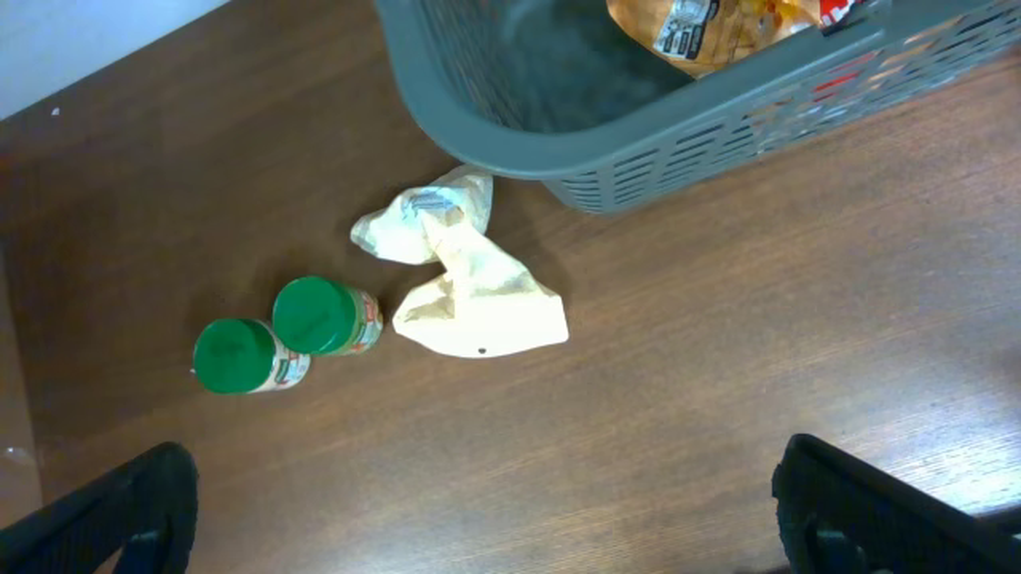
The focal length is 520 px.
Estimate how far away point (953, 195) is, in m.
0.418
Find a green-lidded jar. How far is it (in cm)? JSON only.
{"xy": [327, 319], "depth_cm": 43.0}
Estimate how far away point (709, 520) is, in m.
0.427
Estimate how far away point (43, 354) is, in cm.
59.5
